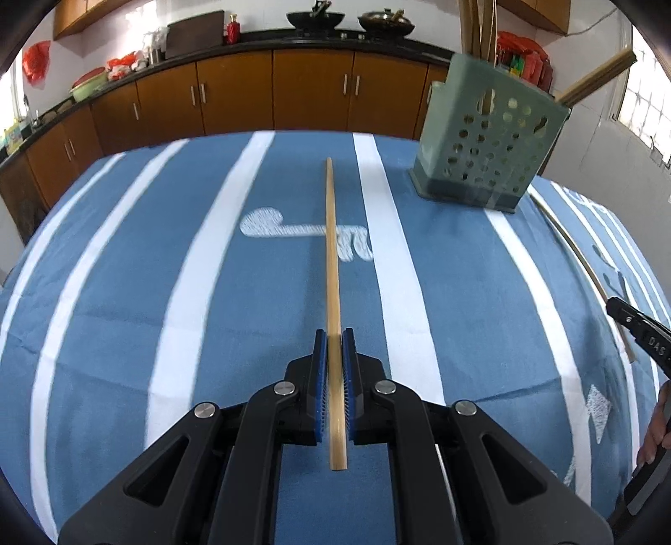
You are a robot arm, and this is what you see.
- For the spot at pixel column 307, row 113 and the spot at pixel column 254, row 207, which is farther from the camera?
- the spot at pixel column 307, row 113
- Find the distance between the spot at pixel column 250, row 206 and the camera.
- approx. 8.1 inches
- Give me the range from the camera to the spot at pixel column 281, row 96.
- approx. 41.2 inches
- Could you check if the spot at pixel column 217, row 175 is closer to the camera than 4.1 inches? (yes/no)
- no
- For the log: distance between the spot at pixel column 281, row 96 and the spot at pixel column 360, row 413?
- approx. 53.7 inches
